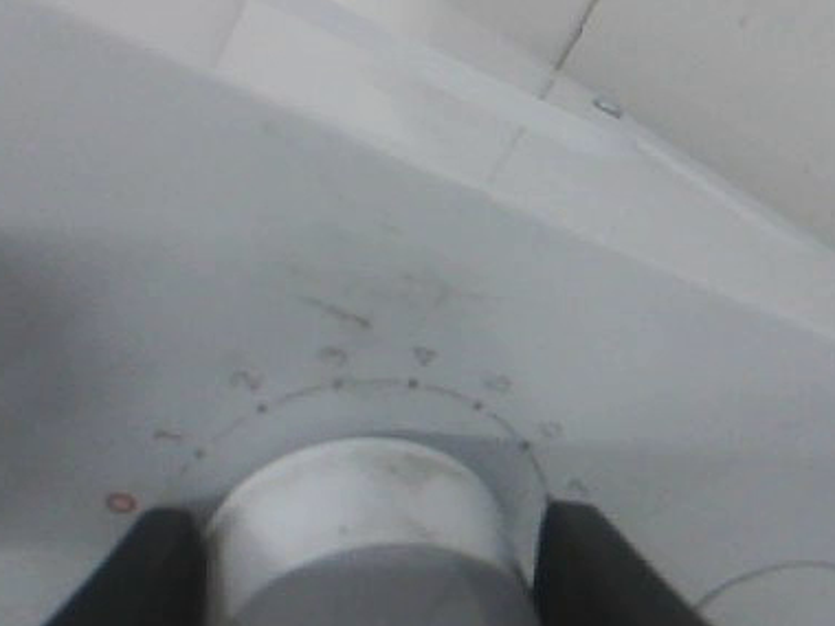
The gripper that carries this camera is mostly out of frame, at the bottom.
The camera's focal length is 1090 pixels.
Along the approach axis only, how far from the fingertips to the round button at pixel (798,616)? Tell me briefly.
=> Around 1.7 cm to go.
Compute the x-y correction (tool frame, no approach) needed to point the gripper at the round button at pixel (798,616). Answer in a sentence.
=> 5.7 cm right and 1.6 cm down should do it.
